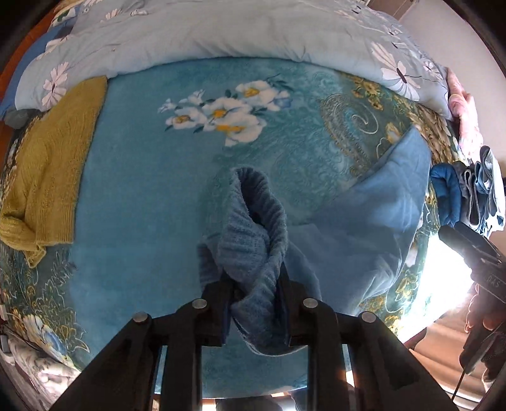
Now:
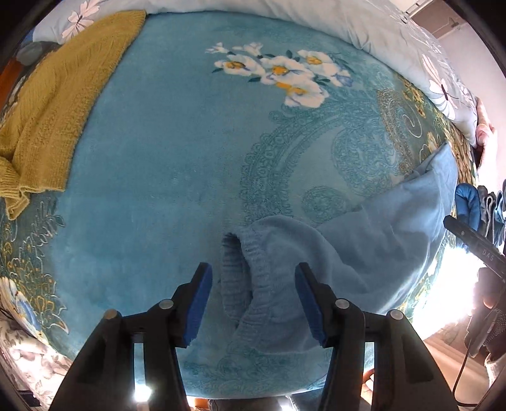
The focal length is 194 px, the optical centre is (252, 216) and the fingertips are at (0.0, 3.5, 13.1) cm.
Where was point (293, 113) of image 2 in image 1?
[233, 151]
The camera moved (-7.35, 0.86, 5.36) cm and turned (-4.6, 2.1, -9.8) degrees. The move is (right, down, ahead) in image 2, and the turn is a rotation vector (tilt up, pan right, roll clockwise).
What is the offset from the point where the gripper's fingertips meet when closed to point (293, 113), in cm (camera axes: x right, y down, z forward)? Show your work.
In image 1: (233, 151)
Lens distortion: too large to triangulate
Depth ≈ 22.4 cm
Right of the camera ≈ 5.4 cm
Down from the camera ≈ -13.5 cm
From the fingertips = (right, down, depth) - fingertips = (5.4, -13.5, 22.4) - (0.0, 3.5, 13.1) = (5.4, -17.0, 9.3) cm
Is that point where the fingertips would close? no
